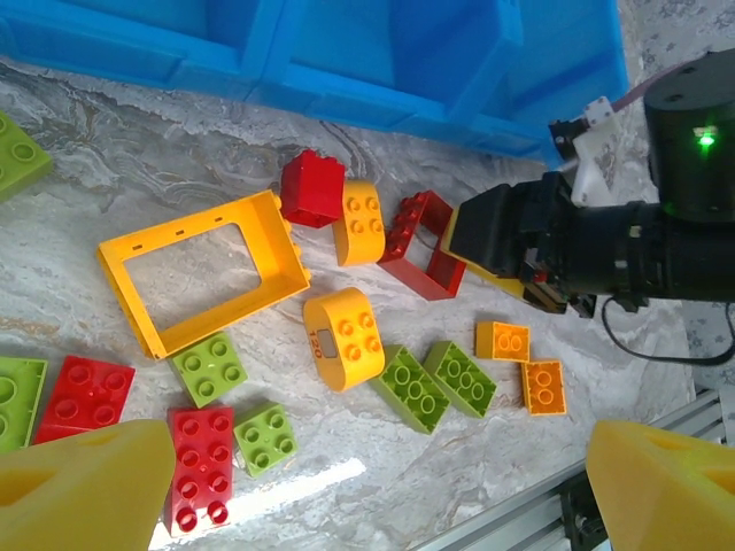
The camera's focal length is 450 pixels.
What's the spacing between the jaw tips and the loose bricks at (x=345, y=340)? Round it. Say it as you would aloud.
nineteen centimetres
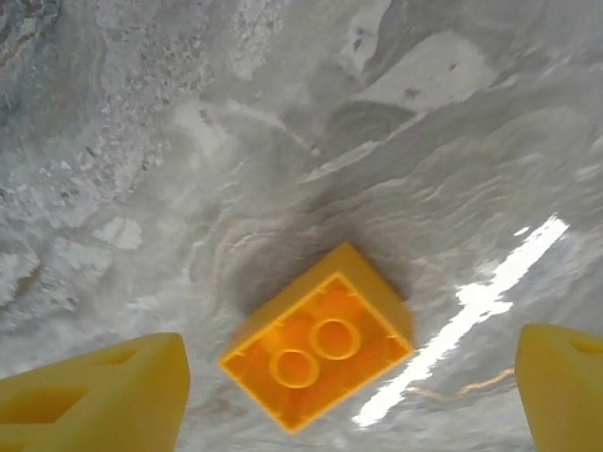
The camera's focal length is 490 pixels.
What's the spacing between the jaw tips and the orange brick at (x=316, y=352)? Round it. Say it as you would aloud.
five centimetres
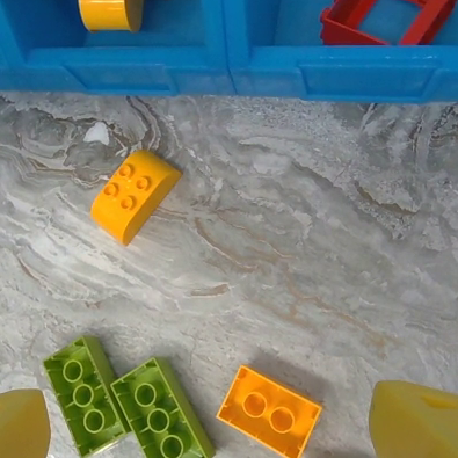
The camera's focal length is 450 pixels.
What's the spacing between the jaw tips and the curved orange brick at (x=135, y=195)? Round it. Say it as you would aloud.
twenty-two centimetres
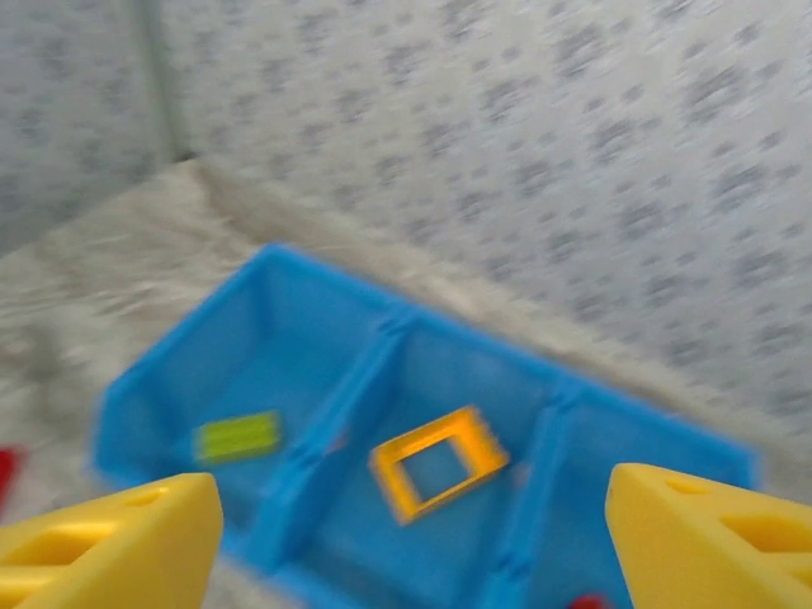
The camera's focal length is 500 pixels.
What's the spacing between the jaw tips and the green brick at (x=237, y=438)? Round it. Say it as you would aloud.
thirty-eight centimetres
